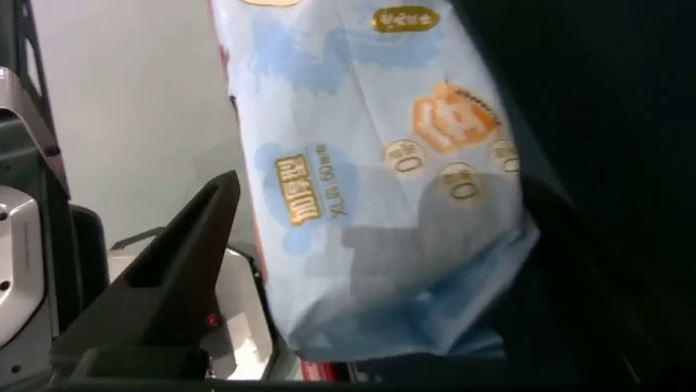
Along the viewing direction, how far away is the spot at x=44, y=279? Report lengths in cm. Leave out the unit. 27.8
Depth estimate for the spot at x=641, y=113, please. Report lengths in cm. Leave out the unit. 19.2
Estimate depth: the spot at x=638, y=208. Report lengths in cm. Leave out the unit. 18.3
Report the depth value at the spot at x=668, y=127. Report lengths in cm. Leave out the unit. 18.6
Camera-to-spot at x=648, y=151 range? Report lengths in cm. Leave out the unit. 18.5
